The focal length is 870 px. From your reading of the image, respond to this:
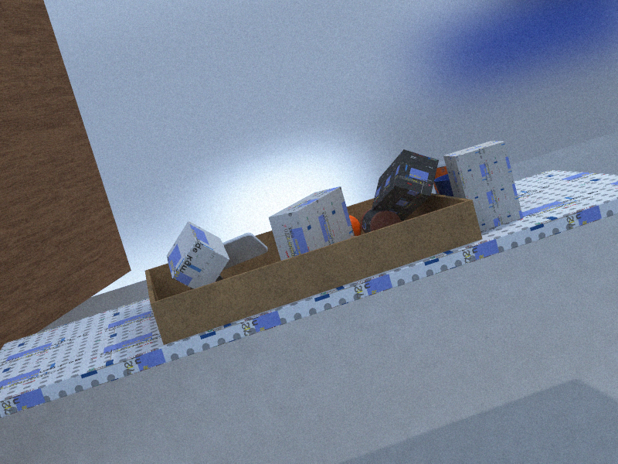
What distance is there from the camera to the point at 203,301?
149.3cm

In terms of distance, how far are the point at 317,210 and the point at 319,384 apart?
1428 millimetres

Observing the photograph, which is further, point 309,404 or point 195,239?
point 309,404

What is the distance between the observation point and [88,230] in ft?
20.547

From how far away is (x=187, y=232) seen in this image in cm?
160.8

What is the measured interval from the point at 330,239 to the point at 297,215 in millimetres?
120

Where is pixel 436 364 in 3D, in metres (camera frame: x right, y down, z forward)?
(0.408, 0.425, 2.802)

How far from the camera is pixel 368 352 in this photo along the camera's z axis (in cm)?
312.2

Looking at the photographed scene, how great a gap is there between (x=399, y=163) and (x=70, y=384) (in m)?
0.715

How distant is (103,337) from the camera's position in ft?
5.523

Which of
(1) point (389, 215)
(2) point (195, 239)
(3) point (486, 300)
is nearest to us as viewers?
(2) point (195, 239)

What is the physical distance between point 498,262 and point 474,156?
2281 mm

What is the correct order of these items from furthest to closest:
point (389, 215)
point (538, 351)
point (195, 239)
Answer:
1. point (538, 351)
2. point (389, 215)
3. point (195, 239)

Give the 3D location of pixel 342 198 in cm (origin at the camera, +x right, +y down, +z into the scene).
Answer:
(6.6, -6.6, 172.1)

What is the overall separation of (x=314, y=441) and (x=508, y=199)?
110.6 centimetres

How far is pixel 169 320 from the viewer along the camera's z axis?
4.870 feet

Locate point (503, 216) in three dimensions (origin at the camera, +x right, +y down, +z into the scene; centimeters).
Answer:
(36.9, -3.0, 165.7)

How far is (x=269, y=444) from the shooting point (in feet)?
8.348

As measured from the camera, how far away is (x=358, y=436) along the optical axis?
2.419 metres

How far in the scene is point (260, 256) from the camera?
6.248 ft

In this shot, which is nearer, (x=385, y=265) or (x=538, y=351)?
(x=385, y=265)

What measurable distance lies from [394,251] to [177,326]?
0.403 meters
